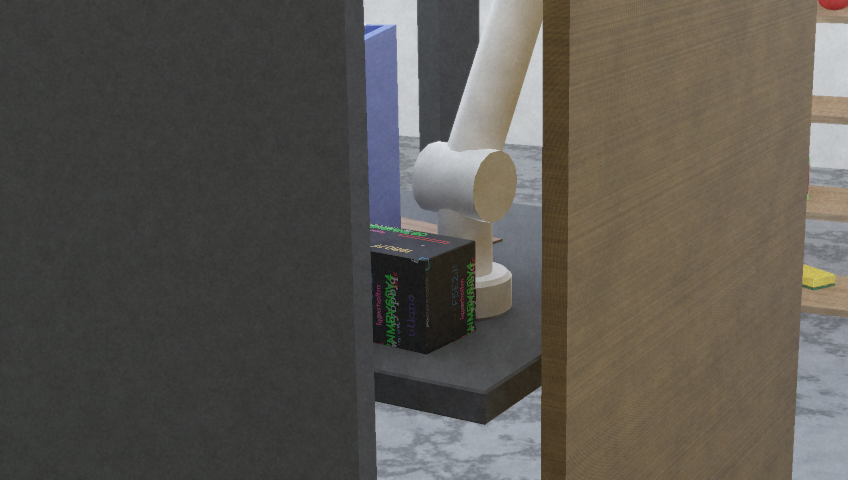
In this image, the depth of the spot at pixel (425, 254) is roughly 114 centimeters.
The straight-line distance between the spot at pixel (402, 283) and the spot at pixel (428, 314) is 3 centimeters.
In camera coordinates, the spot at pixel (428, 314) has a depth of 114 centimeters.
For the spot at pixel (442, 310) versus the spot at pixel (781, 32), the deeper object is the spot at pixel (781, 32).
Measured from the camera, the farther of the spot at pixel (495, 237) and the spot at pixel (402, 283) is the spot at pixel (495, 237).
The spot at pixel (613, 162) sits 104 centimeters from the camera.
